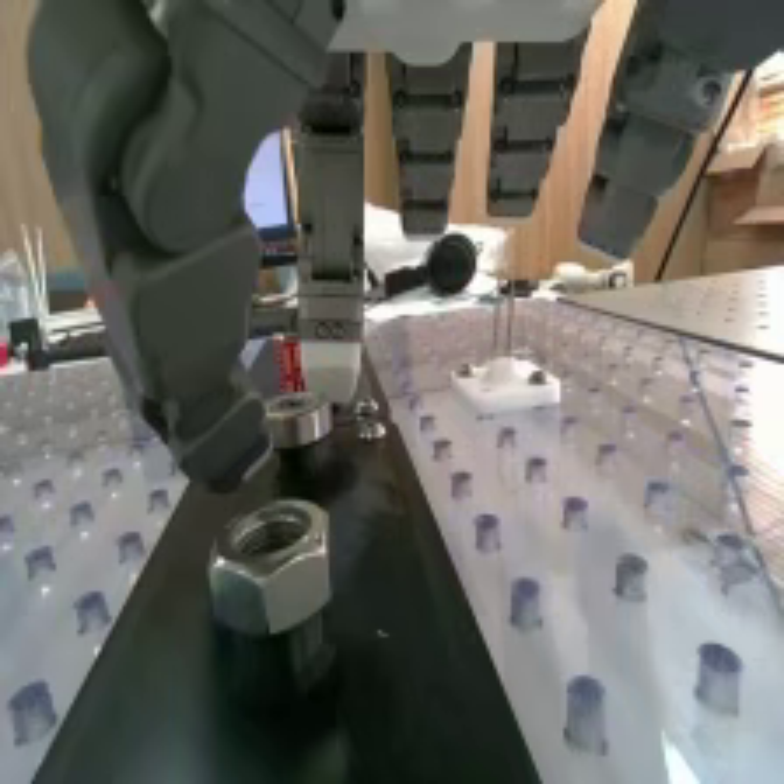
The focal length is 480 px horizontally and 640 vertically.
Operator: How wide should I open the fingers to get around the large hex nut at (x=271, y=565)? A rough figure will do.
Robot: 2 centimeters.
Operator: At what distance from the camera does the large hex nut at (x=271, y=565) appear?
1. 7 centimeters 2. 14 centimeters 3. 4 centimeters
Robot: 1
